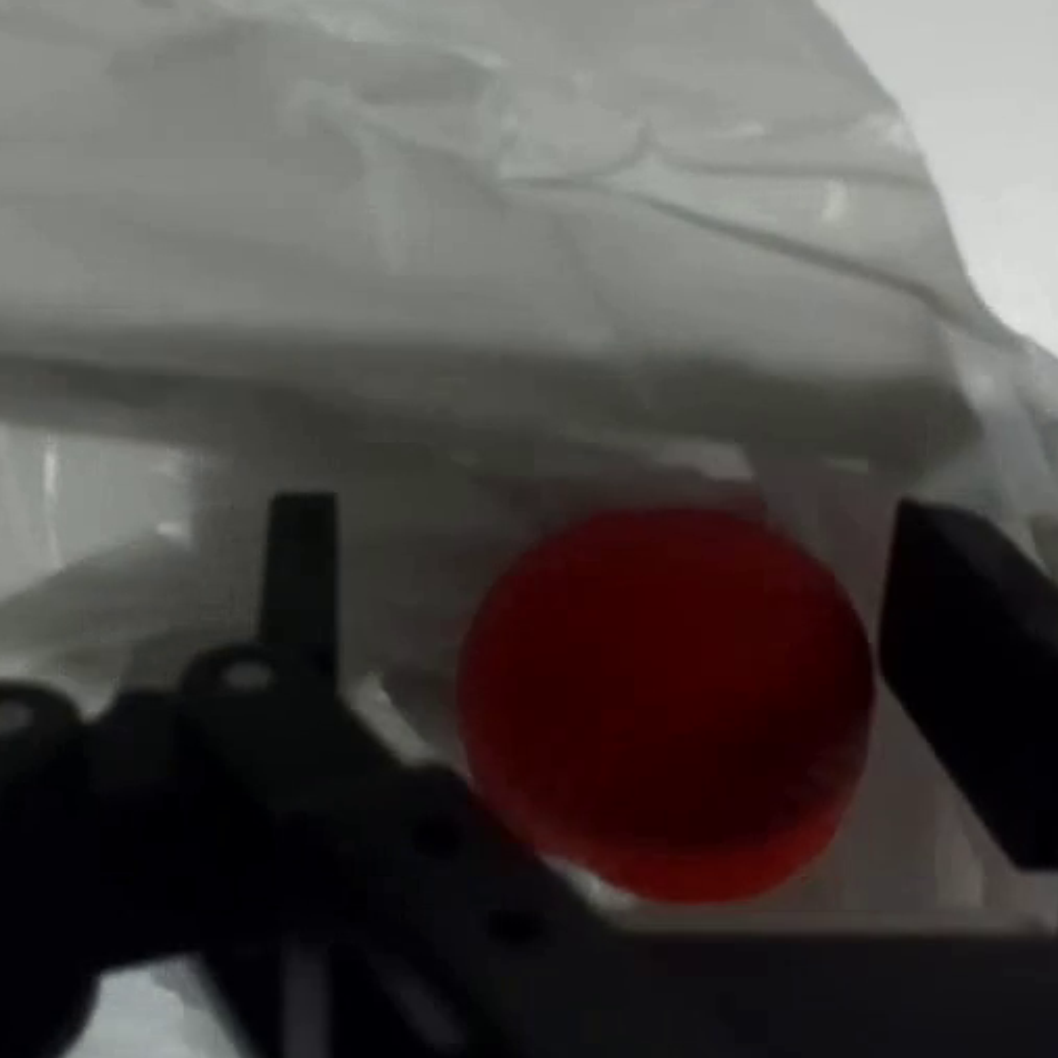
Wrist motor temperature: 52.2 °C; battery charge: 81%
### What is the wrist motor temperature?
52.2 °C

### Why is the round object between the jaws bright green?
It isn't green; it's red.

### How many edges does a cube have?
A cube has 12 edges.

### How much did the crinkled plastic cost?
Can't tell from the photo.

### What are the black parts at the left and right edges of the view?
They look like the jaws of the robot's gripper.

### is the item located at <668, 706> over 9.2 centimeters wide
No.

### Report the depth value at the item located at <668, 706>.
15.8 centimeters.

